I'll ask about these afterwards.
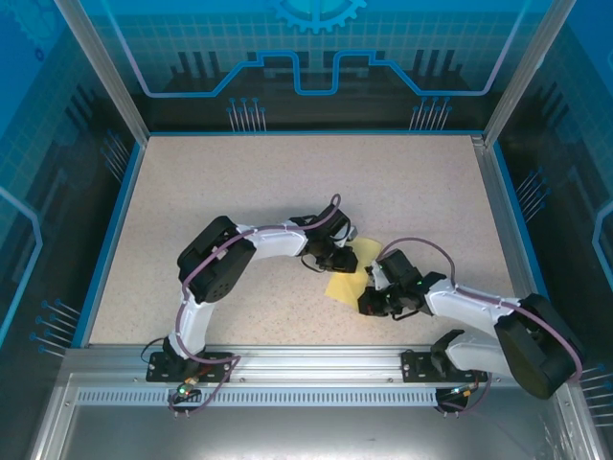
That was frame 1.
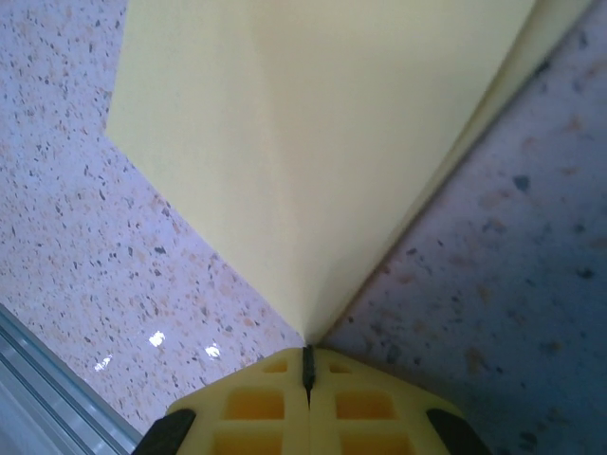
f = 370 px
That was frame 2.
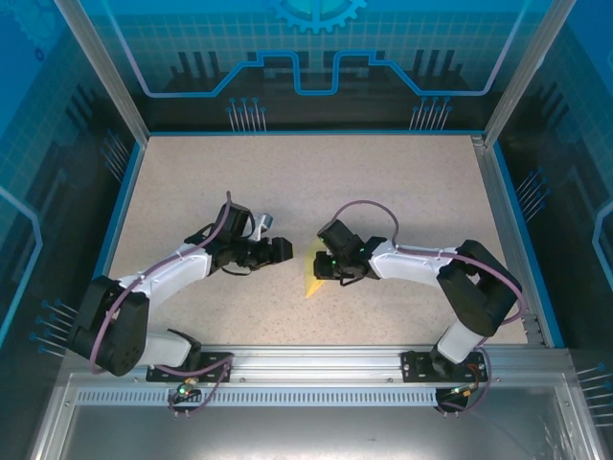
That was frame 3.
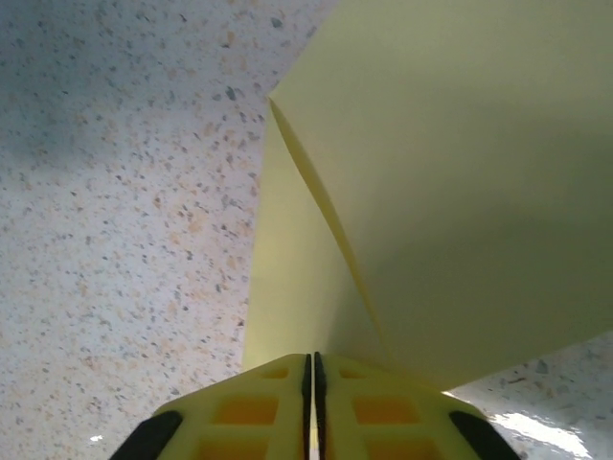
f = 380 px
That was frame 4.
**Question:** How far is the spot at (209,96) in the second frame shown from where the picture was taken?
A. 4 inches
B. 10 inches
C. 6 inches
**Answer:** A. 4 inches

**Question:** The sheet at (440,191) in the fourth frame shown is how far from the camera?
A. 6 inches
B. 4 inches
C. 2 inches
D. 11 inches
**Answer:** B. 4 inches

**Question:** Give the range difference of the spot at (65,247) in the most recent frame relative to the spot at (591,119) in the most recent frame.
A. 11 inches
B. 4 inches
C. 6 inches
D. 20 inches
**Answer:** B. 4 inches

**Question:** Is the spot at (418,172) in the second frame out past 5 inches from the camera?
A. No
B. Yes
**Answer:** A. No

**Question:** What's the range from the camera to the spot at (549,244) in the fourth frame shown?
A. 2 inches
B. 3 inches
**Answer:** B. 3 inches

